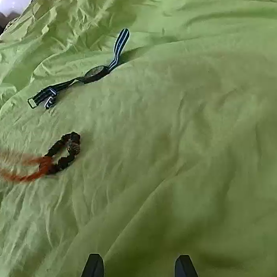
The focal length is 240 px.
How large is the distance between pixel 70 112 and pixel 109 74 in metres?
0.095

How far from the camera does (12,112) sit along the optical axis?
44.9 cm

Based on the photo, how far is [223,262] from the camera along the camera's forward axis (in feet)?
0.339

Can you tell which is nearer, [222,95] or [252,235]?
[252,235]

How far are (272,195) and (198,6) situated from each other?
12.37 inches

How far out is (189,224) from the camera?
128 mm

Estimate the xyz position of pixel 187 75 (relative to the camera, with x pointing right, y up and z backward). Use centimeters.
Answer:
(5.3, 7.1, -25.9)

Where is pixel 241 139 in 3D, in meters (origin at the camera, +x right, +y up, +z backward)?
(0.071, 0.002, -0.158)

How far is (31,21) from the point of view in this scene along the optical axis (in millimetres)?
473

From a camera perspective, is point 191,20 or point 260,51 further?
point 191,20

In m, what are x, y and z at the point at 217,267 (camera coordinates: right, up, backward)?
(0.040, -0.062, -0.103)

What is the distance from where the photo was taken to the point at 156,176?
0.171 m

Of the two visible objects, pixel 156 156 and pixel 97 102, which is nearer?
pixel 156 156

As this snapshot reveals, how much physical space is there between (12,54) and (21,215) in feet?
1.446

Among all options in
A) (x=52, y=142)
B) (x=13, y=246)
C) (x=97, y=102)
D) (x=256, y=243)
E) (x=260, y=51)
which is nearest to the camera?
(x=256, y=243)

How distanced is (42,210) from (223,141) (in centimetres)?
16.3

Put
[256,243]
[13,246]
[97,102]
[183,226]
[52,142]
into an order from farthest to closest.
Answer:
1. [97,102]
2. [52,142]
3. [13,246]
4. [183,226]
5. [256,243]

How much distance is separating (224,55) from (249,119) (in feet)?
0.419

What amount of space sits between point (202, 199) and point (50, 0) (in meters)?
0.550

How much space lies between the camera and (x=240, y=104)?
0.188 meters

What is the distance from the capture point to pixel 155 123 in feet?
0.718

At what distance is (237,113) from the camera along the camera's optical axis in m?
0.182

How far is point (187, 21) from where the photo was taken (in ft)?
1.092
